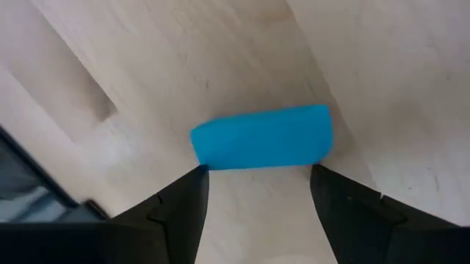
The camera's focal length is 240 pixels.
| the light-blue eraser actual length | 5.7cm |
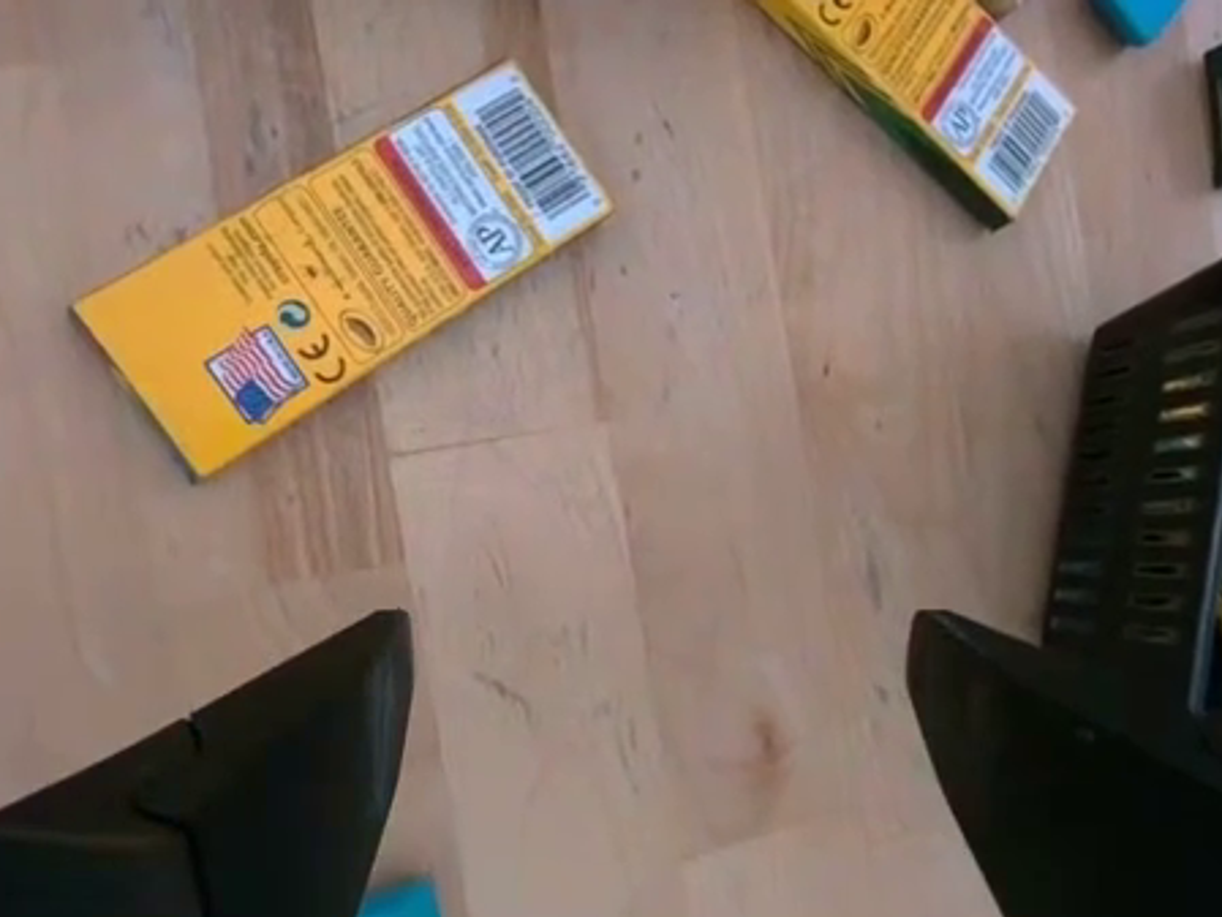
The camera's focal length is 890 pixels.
| the yellow box actual length | 9.6cm |
